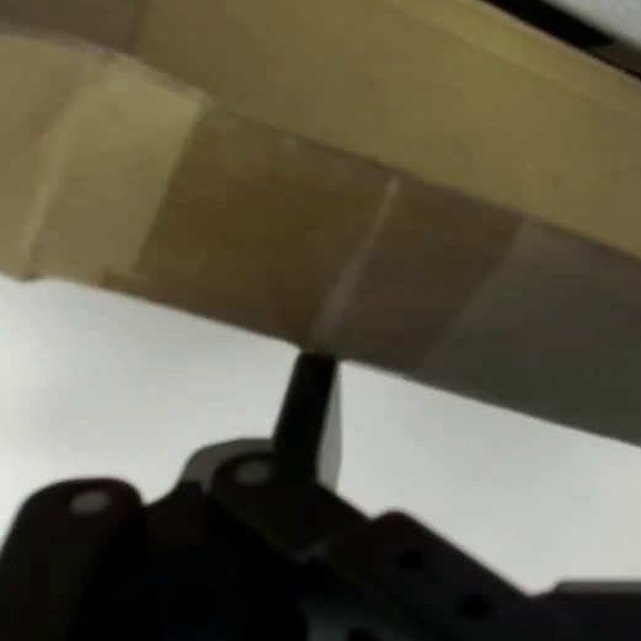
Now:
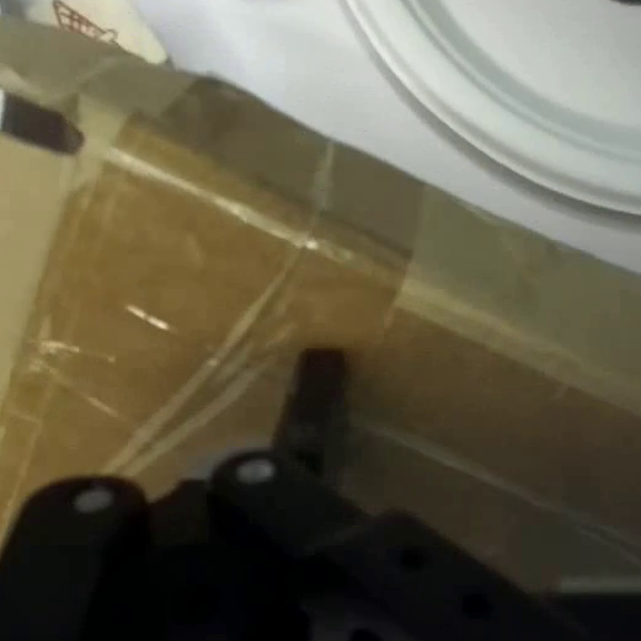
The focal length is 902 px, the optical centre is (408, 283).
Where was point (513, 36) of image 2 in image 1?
out of view
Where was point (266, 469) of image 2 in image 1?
on the gripper
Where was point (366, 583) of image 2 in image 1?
on the gripper
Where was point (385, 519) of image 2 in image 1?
on the gripper
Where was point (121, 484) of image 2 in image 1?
on the gripper
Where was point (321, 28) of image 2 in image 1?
out of view
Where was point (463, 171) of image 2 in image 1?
out of view
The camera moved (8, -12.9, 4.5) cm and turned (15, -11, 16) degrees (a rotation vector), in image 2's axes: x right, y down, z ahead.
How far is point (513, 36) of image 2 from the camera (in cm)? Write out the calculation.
Match in image 1: out of view, so can't triangulate
Depth ≈ 27.2 cm
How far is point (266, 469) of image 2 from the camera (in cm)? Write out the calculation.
Match in image 1: it moves with the camera, so can't triangulate
Depth ≈ 11.6 cm
